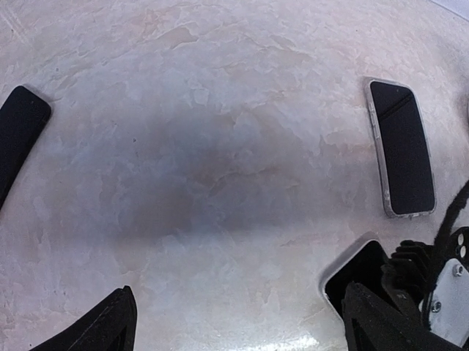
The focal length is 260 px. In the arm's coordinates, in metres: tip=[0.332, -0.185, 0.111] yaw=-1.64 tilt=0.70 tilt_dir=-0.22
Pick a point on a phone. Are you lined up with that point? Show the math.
Phone: at (407, 186)
Going straight down, the gripper lands at: (221, 271)
Error right in the image ≈ 0.188 m
Error up in the image ≈ 0.066 m
Image right, in the arm's axes = (cos(yaw), sin(yaw)) = (cos(-1.64), sin(-1.64)) = (-0.069, -0.998)
Image up, in the arm's axes = (-sin(yaw), cos(yaw)) = (0.998, -0.069)
Move = error right · image right + error up · image up = 0.188 · (-0.069, -0.998) + 0.066 · (0.998, -0.069) = (0.053, -0.192) m
Goal = tip + move = (0.332, -0.185) + (0.053, -0.192) = (0.385, -0.377) m
Distance to move = √(0.053² + (-0.192)²) = 0.199 m
Lined up (within 0.02 m)? 0.199 ≥ 0.02, so no
